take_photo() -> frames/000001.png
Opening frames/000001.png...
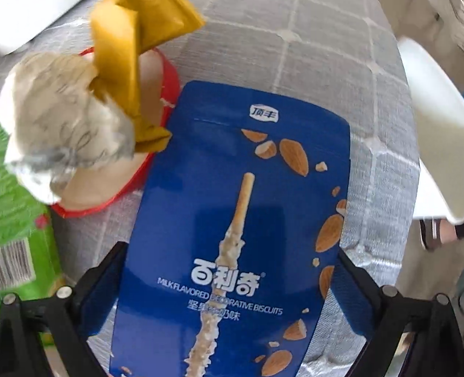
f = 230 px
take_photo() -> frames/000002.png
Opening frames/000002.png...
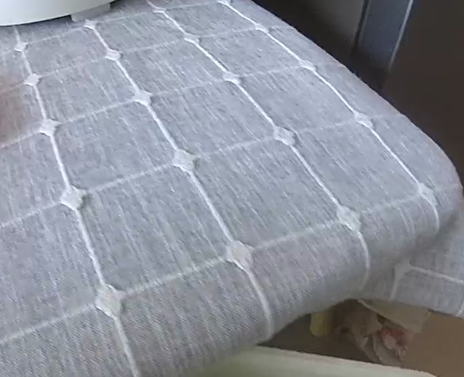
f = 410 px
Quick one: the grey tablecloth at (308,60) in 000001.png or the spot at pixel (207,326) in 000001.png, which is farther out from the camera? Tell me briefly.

The grey tablecloth at (308,60) in 000001.png.

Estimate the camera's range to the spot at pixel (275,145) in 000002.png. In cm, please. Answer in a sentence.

It's 26.8 cm away.

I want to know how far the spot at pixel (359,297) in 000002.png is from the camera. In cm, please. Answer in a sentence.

Its depth is about 24.5 cm.

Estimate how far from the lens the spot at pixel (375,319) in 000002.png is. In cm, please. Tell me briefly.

Approximately 34.6 cm.

